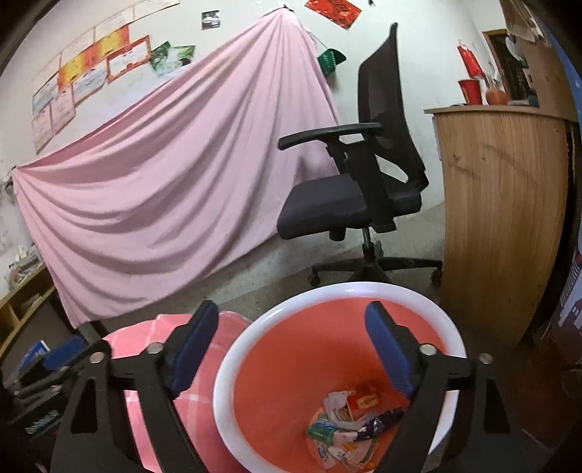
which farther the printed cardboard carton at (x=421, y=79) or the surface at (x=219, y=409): Not in this picture.
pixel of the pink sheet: (x=175, y=174)
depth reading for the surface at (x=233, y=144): 94 cm.
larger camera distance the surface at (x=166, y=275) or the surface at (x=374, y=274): The surface at (x=166, y=275).
